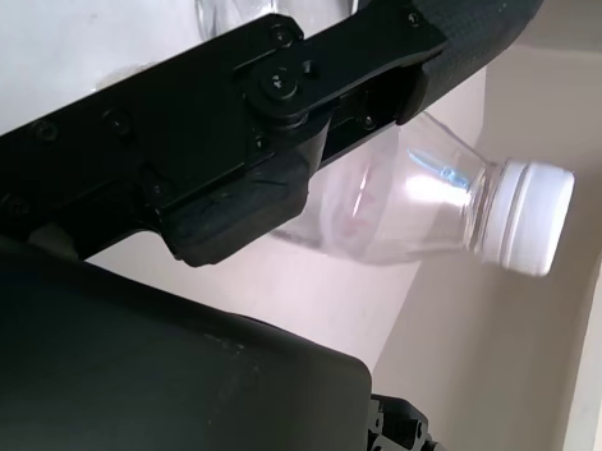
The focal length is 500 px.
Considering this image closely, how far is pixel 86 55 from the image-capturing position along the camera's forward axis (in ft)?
0.599

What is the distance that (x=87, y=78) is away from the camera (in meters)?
0.185

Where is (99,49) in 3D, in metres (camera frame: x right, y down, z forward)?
(-0.072, -0.063, 0.186)

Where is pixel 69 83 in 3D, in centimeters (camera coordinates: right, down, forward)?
(-8.0, -4.9, 18.0)

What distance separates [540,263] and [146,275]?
7.08 inches

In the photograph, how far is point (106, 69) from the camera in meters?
0.191

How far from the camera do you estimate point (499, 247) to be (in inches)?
5.26

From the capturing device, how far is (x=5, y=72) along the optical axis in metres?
0.161

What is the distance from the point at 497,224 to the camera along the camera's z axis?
132 millimetres

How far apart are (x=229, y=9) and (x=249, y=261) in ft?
0.501

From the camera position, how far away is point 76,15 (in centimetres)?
17.6

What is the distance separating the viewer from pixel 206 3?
0.737 ft

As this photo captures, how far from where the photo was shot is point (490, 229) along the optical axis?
133 millimetres

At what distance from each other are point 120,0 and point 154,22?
0.055ft

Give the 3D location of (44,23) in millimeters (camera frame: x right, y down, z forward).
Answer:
(-82, -65, 167)

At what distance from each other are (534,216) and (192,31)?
0.546 feet
